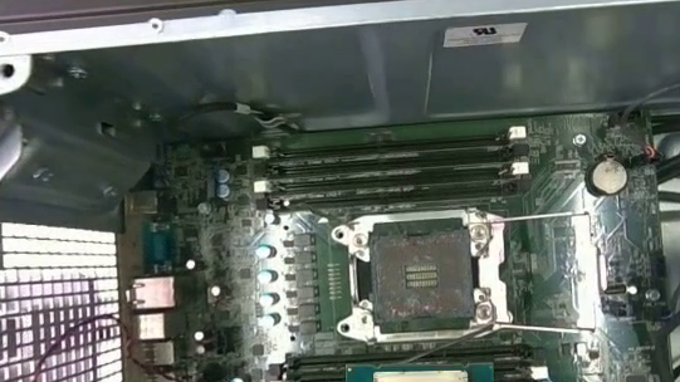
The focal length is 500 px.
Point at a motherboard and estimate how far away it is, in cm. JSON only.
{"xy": [319, 253], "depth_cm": 30.0}
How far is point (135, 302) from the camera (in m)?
0.273
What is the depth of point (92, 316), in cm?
24.2
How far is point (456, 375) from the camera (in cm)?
14.9
